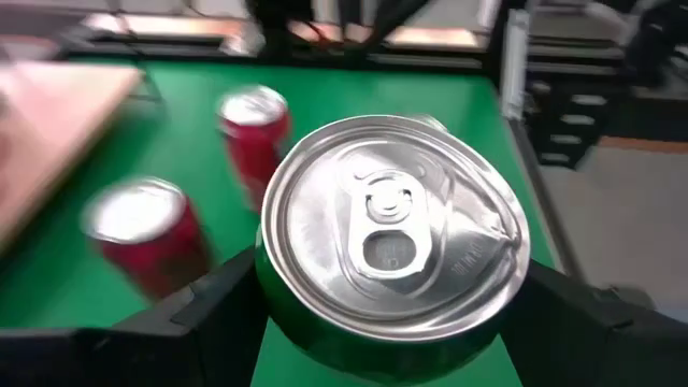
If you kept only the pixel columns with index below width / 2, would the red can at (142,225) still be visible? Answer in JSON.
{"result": "yes"}
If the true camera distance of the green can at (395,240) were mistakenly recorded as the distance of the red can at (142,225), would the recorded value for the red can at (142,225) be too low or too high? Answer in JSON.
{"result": "too low"}
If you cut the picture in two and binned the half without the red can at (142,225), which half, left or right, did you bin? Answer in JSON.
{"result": "right"}
